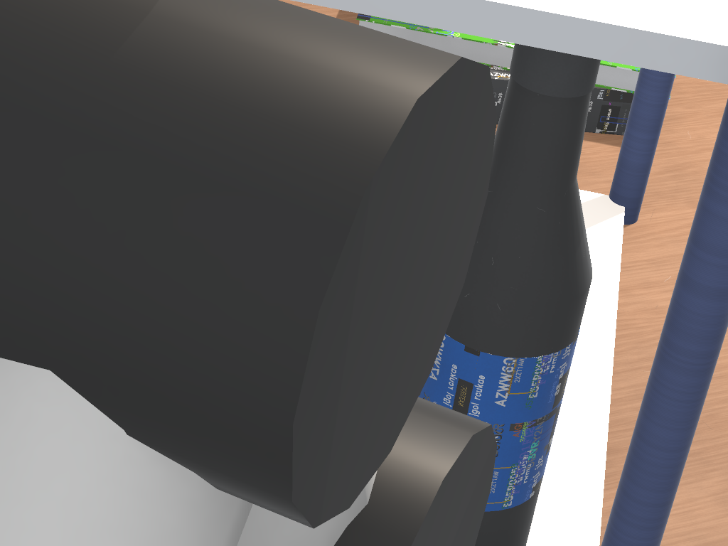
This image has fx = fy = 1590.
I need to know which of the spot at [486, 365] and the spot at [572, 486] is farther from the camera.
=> The spot at [572, 486], by depth.
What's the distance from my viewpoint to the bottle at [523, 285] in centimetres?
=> It's about 56.5 centimetres away.
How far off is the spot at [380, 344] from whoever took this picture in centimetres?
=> 28.8 centimetres or so.
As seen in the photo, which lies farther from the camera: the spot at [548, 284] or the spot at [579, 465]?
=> I think the spot at [579, 465].
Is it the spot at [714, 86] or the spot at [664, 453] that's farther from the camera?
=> It's the spot at [714, 86].
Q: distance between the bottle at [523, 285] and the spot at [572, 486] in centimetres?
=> It comes to 16.8 centimetres.
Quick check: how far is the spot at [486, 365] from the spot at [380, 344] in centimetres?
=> That's roughly 29.8 centimetres.
